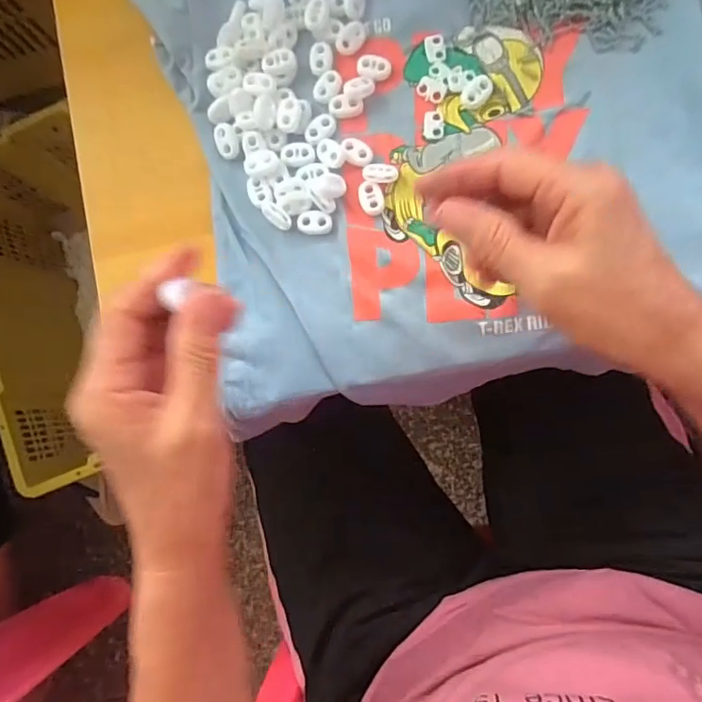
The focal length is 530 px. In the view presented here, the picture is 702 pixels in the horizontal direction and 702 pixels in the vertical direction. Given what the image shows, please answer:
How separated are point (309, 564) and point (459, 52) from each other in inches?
16.78

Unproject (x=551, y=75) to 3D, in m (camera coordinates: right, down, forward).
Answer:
(0.128, -0.176, 0.336)

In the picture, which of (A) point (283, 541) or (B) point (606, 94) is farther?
(A) point (283, 541)

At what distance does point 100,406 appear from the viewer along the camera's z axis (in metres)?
0.229

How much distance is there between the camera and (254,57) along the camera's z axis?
1.147ft

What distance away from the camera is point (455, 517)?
1.659ft

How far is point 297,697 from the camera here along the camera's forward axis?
426mm

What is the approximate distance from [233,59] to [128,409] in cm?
24.6

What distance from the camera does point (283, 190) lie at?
341mm

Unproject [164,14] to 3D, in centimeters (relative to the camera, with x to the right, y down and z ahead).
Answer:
(-12.3, -22.1, 34.7)

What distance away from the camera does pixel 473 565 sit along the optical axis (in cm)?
49.0

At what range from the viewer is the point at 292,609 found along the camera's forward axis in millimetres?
462

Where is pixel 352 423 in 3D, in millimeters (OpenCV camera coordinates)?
(1, 71, 516)

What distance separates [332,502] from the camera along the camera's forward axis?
1.645 feet

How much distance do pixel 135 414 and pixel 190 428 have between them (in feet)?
0.082

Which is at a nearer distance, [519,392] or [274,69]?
[274,69]

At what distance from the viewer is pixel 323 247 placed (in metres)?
0.340

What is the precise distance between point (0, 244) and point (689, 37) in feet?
2.818

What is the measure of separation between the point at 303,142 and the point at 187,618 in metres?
0.287

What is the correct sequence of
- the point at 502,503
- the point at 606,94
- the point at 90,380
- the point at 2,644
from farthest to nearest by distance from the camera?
the point at 2,644, the point at 502,503, the point at 606,94, the point at 90,380

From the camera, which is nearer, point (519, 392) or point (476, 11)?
point (476, 11)

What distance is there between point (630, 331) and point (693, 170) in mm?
166

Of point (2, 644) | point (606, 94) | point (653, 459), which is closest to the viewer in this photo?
point (606, 94)
